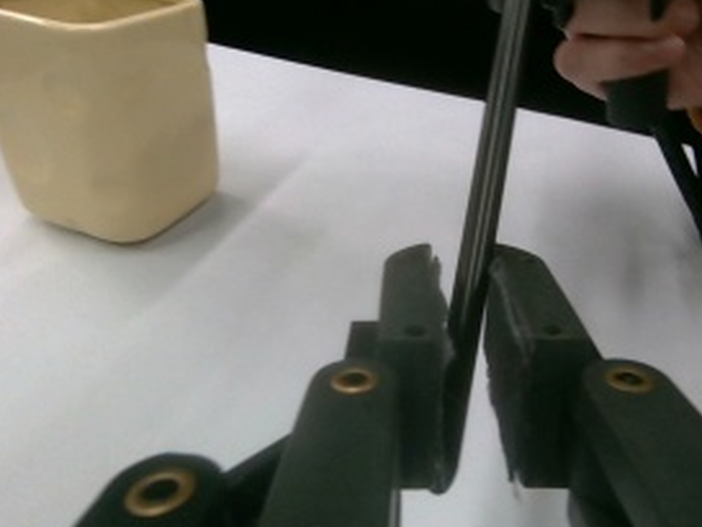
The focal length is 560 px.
Query: What's the length of the vector from the point at <225, 3> to the point at <114, 78>?
A) 74.9cm B) 52.5cm
Result: A) 74.9cm
Query: Give me the range from the camera to the point at <135, 410>.
A) 14.5cm B) 32.2cm C) 48.0cm D) 21.6cm
Result: D) 21.6cm
Query: Which is the far one, the point at <644, 140> or the point at <114, 78>?
A) the point at <114, 78> B) the point at <644, 140>
Result: B) the point at <644, 140>
Query: distance camera the point at <225, 3>
A) 188.5cm B) 90.5cm C) 43.5cm D) 20.9cm
Result: B) 90.5cm
Query: How much distance separates the camera from the point at <456, 6>?
A) 71.6cm B) 35.0cm C) 146.4cm
Result: A) 71.6cm
